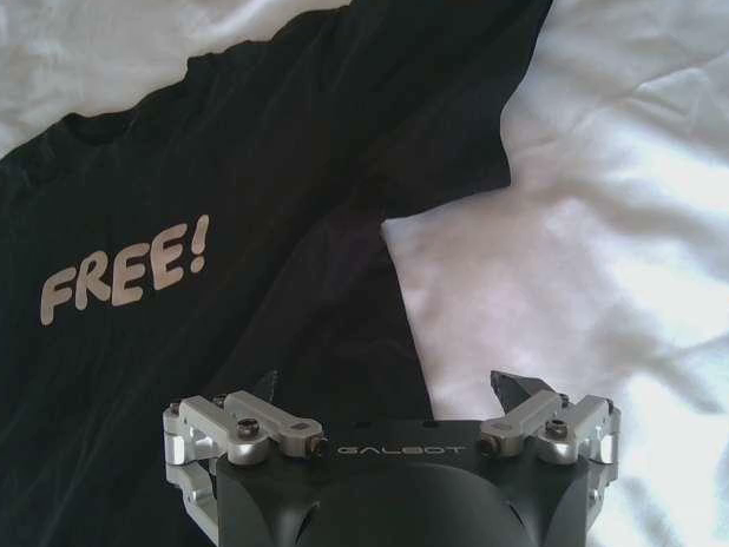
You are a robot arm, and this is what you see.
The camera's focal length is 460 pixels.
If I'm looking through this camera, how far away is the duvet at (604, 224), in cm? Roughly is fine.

25 cm.

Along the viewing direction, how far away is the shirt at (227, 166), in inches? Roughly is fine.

15 in.

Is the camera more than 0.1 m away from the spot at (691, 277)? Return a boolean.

True

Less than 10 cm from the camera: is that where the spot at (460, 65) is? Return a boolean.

False

